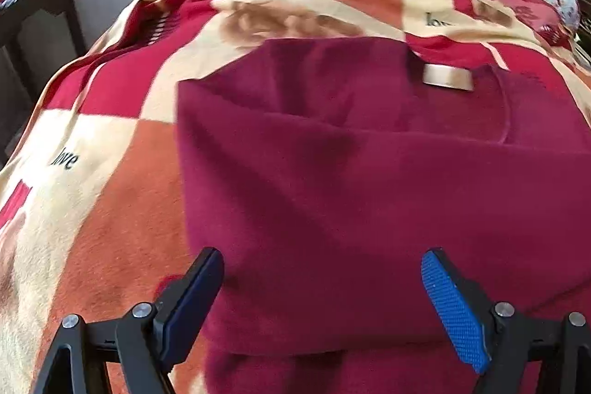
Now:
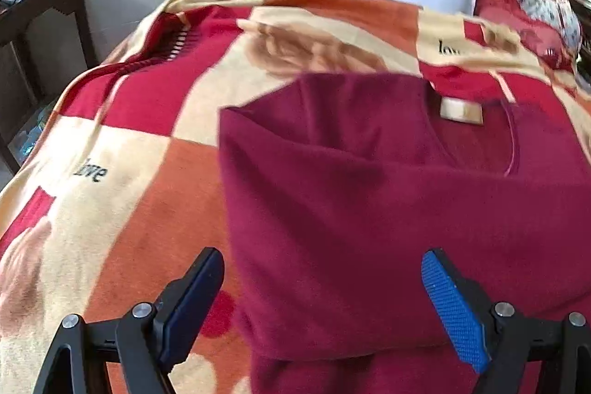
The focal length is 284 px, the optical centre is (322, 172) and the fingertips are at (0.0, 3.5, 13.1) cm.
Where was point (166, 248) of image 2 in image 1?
[129, 232]
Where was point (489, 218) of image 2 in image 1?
[482, 190]
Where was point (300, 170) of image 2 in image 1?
[262, 140]
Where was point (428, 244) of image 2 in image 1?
[413, 224]
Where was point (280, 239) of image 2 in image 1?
[242, 218]
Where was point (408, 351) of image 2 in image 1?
[389, 346]
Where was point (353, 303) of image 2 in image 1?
[322, 290]
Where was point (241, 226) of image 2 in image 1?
[198, 204]
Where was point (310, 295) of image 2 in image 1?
[272, 280]
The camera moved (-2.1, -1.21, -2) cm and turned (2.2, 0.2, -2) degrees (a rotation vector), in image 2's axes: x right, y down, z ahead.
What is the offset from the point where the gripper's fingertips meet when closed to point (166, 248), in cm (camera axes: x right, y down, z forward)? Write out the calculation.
Same point in image 1: (129, 232)
Lens distortion: too large to triangulate
Estimated depth ≈ 17.1 cm
Right of the camera ≈ -10.9 cm
Down from the camera ≈ 5.3 cm
From the fingertips = (right, down, depth) - fingertips = (-10.9, 5.3, 17.1) - (0.0, 3.5, 13.1) = (-10.9, 1.8, 4.0) cm
Between the fingers? no
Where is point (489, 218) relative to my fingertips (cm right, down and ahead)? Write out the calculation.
Same point in image 1: (482, 190)
Lens distortion: too large to triangulate
Estimated depth ≈ 17.6 cm
Right of the camera ≈ 12.0 cm
Down from the camera ≈ 3.3 cm
From the fingertips = (right, down, depth) - fingertips = (12.0, 3.3, 17.6) - (0.0, 3.5, 13.1) = (12.0, -0.2, 4.5) cm
Between the fingers? no
